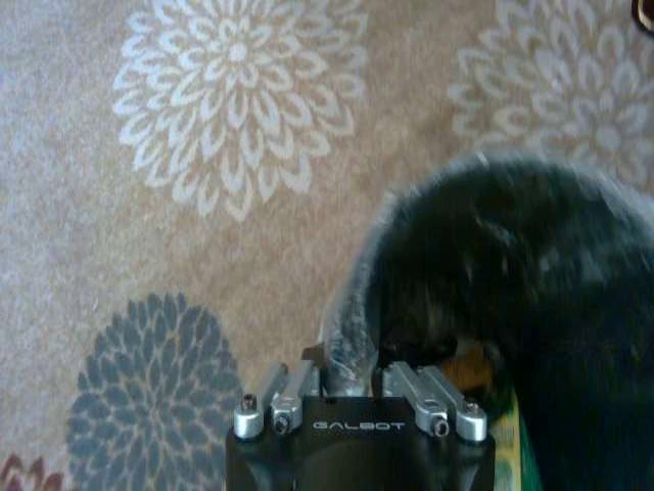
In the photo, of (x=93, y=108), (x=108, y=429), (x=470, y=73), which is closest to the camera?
(x=108, y=429)

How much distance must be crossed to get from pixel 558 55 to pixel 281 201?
18.15 inches

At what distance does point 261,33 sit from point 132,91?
0.818 feet

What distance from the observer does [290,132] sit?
554mm

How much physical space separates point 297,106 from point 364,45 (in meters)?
0.14

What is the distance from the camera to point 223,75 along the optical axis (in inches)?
23.33

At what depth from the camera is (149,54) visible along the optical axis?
61.9 centimetres

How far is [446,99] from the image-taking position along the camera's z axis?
53.0 centimetres

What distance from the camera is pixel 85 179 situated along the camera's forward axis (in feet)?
1.88

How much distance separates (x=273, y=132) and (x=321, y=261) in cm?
19.0

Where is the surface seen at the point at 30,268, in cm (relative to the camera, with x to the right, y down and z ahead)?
(-50.0, 2.7, 54.4)

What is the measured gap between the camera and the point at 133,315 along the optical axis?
0.51 m

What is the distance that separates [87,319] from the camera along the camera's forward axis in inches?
20.31

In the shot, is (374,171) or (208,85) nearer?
(374,171)

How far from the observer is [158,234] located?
0.54m

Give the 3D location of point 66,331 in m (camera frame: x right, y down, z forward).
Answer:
(-0.415, 0.099, 0.514)

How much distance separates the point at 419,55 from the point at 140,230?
0.51 m

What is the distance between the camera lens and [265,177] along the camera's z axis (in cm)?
54.0

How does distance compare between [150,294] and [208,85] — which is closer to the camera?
[150,294]

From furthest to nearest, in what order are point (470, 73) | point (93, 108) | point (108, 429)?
point (93, 108) → point (470, 73) → point (108, 429)

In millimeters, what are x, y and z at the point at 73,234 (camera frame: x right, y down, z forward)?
(-434, -16, 550)

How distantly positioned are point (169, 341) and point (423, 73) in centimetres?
51.2

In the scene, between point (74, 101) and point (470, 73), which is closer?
point (470, 73)
